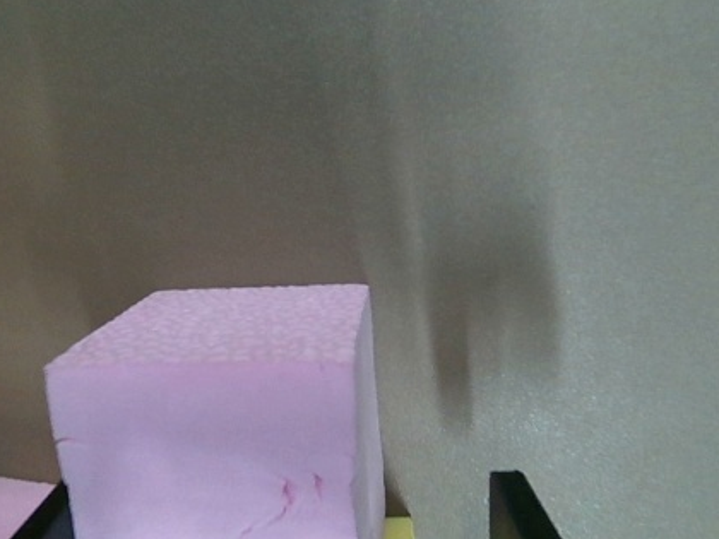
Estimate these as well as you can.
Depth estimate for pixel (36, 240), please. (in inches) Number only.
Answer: 7.3
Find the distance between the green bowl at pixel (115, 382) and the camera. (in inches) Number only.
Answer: green bowl not found
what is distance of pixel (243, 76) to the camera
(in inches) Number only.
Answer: 6.8
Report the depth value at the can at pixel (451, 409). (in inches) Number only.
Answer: not in frame
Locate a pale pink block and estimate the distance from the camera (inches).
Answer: (226, 473), 4.9 in
